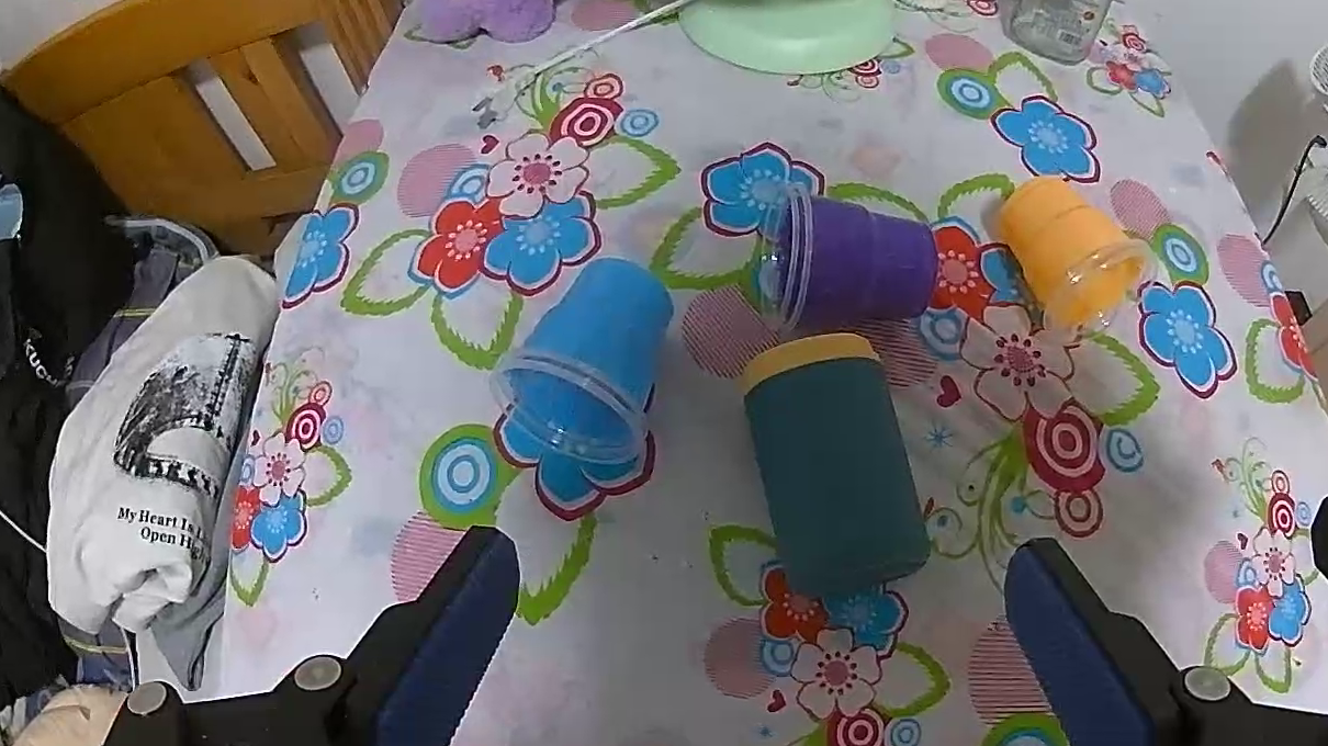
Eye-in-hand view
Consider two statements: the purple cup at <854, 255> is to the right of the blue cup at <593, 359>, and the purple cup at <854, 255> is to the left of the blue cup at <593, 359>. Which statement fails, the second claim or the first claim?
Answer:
the second claim
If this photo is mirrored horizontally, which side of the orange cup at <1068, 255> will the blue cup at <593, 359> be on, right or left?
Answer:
right
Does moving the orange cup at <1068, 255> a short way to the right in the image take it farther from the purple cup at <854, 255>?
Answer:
yes
